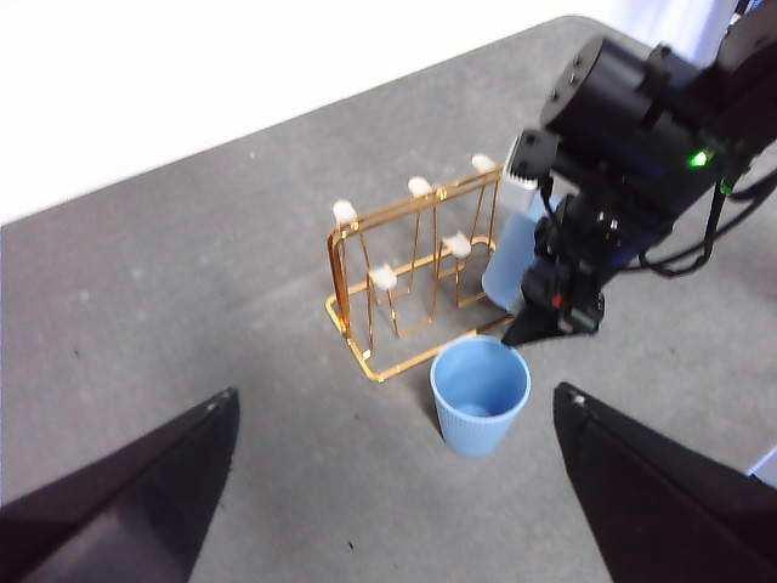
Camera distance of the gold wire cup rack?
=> 669 millimetres.
